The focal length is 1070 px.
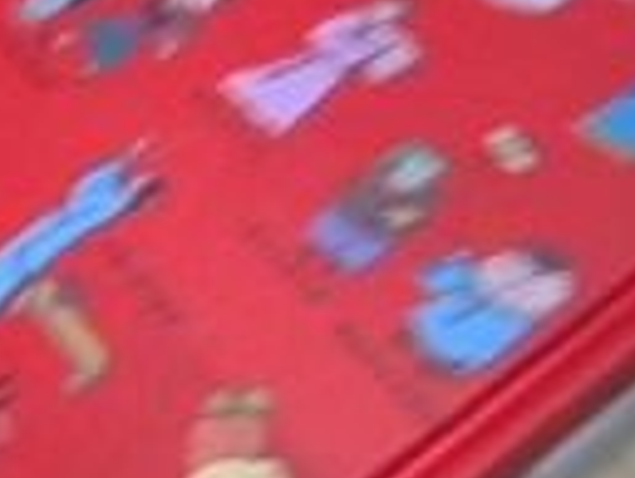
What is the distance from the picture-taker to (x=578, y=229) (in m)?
0.15

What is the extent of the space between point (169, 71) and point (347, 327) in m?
0.06

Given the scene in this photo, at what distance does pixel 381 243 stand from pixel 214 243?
0.03 m

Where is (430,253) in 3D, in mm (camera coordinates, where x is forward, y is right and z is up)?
(155, 16, -2)

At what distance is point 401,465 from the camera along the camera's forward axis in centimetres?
13.7

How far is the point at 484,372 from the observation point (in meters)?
0.14

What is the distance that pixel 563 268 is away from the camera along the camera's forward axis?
0.15 m

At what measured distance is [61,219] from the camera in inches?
6.54

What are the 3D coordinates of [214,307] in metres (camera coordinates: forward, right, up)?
(0.154, -0.015, -0.010)

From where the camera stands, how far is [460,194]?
6.33 inches

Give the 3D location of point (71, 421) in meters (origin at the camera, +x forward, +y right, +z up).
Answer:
(0.145, -0.034, -0.025)

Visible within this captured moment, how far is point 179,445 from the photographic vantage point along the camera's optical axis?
141mm

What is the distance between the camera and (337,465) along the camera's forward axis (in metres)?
0.14

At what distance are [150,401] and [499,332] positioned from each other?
4.9cm

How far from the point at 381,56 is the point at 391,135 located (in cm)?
1.7

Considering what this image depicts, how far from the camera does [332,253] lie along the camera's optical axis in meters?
0.16

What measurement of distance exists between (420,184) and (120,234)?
0.05 meters
